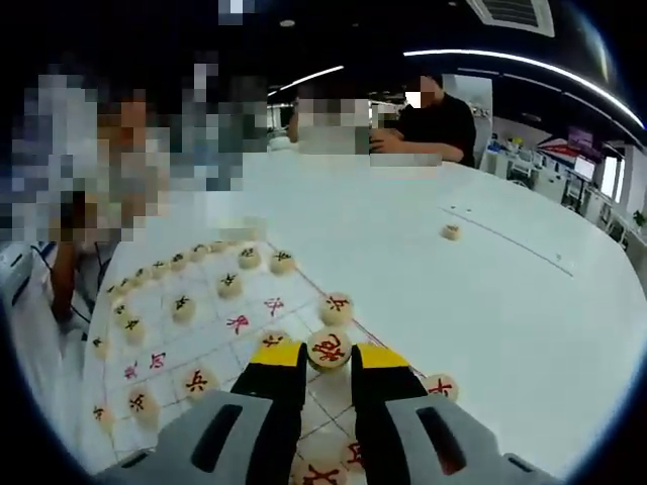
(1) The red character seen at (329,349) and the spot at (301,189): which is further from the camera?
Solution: The spot at (301,189).
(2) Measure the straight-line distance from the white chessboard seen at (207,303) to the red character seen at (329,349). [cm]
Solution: 13.8cm.
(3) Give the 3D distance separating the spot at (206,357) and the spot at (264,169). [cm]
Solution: 68.9cm.
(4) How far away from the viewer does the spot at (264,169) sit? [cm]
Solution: 70.4cm.
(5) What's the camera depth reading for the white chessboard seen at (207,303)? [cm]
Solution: 17.7cm.
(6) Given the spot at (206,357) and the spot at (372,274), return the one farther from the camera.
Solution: The spot at (372,274).
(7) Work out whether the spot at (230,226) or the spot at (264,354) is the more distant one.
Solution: The spot at (230,226).
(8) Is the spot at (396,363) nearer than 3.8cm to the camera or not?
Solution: No.
